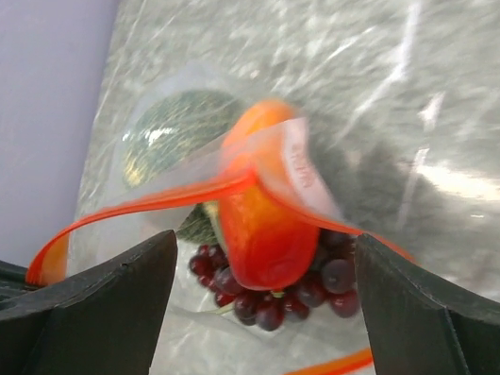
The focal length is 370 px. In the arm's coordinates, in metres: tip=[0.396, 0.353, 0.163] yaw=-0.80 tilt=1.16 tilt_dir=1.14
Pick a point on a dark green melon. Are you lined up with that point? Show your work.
Dark green melon: at (186, 120)
Going straight down, the gripper lands at: (403, 247)
Offset right in the image ~ -0.097 m
Offset up in the image ~ 0.083 m
Image right, in the arm's axes = (cos(yaw), sin(yaw)) = (cos(-0.80), sin(-0.80)) = (0.697, -0.717)
Image up, in the arm's axes = (-sin(yaw), cos(yaw)) = (0.717, 0.697)
Move = offset right * image right + offset up * image up = -0.097 * (0.697, -0.717) + 0.083 * (0.717, 0.697) = (-0.008, 0.127) m
Goal = tip + move = (0.396, 0.353) + (-0.008, 0.127) = (0.388, 0.480) m
Length of the move = sqrt((-0.008)**2 + 0.127**2) = 0.127 m
Lined up (within 0.02 m)? 0.127 >= 0.02, so no
